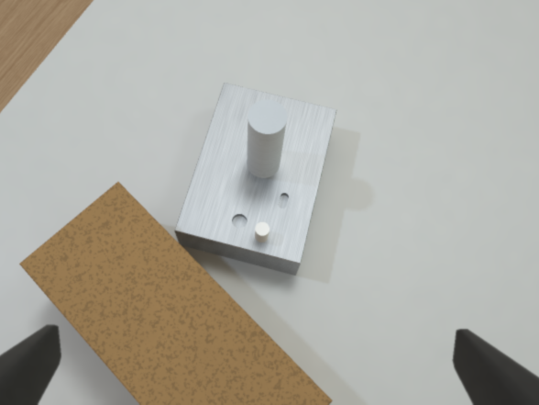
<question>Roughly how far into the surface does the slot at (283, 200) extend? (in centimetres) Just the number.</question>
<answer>0.4</answer>
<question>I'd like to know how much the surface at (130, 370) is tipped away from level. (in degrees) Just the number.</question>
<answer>0</answer>
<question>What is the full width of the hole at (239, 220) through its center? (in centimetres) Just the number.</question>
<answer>1.1</answer>
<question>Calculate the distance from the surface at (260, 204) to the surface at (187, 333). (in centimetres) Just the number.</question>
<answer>11.3</answer>
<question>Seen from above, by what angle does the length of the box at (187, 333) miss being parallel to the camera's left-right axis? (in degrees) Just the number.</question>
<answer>44</answer>
